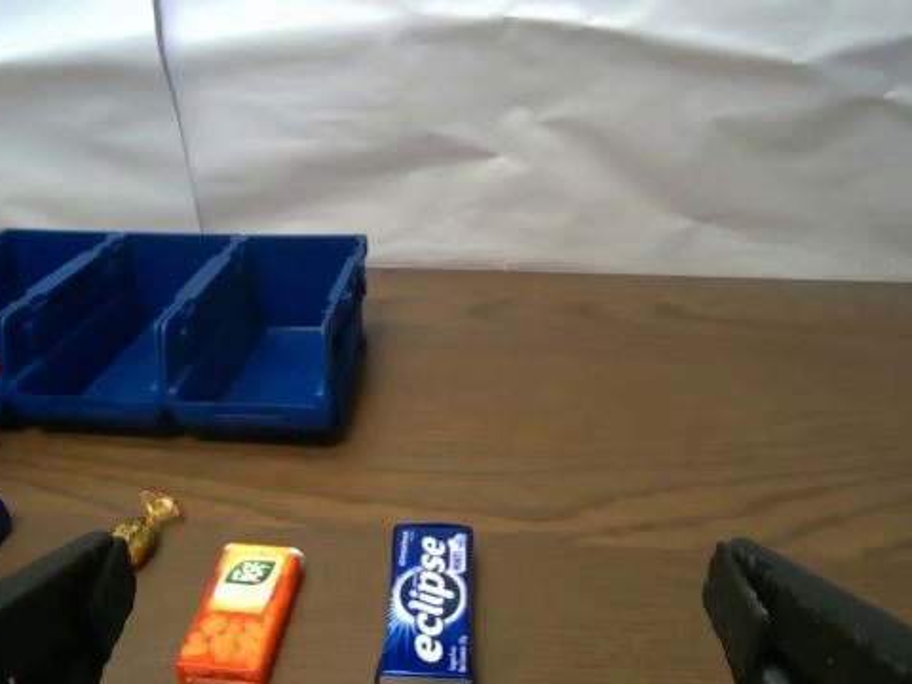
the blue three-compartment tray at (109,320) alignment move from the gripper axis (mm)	left 242, then down 128
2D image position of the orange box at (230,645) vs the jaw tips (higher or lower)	lower
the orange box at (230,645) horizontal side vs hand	left
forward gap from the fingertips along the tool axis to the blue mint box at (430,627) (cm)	9.4
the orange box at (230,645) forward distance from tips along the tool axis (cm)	9.1
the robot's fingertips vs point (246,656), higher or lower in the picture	higher
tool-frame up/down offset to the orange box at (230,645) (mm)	down 153
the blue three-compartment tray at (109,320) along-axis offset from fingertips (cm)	34.1
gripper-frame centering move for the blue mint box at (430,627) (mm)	right 1, then down 145
